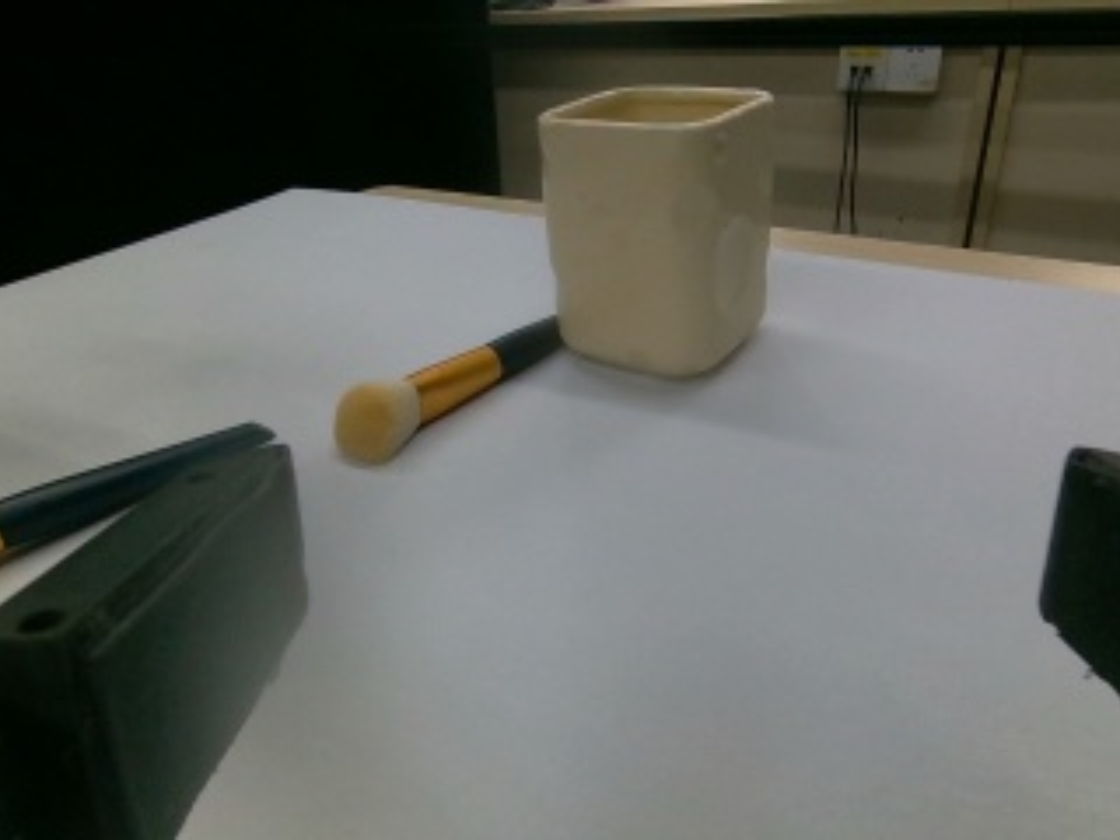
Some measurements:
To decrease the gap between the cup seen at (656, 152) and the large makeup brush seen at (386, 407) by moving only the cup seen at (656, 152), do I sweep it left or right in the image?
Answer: left
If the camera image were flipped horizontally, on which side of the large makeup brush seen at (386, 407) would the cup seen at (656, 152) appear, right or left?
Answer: left
